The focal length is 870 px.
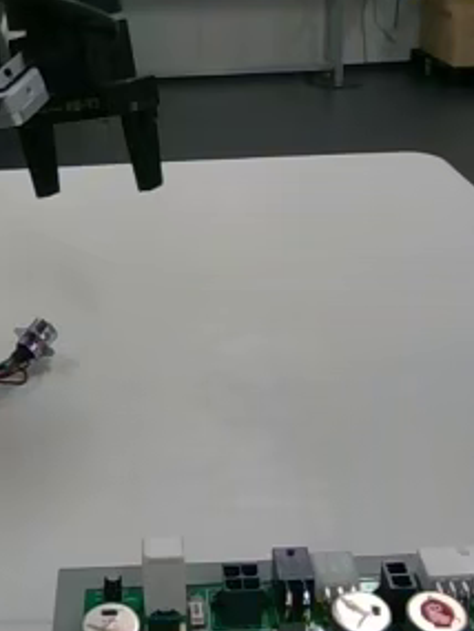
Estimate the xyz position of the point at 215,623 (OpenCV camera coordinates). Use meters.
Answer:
(-0.008, 0.100, 0.294)

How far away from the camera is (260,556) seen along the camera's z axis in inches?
20.82

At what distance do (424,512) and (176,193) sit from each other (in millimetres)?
682

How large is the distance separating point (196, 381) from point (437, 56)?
16.419 ft

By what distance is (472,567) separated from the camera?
0.999 ft

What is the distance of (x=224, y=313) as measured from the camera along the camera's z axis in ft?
2.723

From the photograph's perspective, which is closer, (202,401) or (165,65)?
(202,401)

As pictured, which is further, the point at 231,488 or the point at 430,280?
the point at 430,280

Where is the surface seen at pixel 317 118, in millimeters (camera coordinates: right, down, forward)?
(423, -1046, 4606)

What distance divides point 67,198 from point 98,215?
92 millimetres

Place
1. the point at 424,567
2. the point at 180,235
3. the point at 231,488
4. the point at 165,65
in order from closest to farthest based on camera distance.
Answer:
the point at 424,567
the point at 231,488
the point at 180,235
the point at 165,65

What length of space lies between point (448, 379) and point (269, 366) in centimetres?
14.3

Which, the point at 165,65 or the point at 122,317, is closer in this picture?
the point at 122,317

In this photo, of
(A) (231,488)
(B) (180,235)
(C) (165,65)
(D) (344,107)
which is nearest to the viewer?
(A) (231,488)

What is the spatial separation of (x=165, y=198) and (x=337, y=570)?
89.0 cm

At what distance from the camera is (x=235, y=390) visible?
70.4 centimetres

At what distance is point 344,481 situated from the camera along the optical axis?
1.965ft

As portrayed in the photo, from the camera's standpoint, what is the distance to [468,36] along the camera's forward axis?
5016 millimetres

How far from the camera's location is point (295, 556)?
0.994 feet

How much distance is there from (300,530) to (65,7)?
14.66 inches

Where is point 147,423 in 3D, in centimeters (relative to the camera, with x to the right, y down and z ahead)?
(-6.8, 8.0, 65.7)

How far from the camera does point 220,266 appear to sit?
93.3 centimetres

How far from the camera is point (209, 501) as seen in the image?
1.891ft
